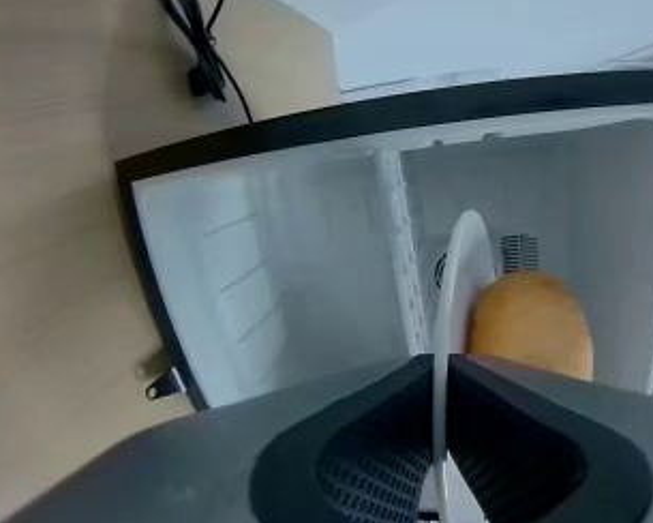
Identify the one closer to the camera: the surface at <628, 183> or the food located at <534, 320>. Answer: the food located at <534, 320>
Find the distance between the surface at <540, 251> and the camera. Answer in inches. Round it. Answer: about 13 inches
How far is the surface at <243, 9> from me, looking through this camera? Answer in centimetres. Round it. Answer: about 43 centimetres
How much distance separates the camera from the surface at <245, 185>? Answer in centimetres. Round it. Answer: about 39 centimetres
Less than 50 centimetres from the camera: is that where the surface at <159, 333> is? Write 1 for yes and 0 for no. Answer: 1
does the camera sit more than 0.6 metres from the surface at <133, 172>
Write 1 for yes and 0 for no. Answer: 0
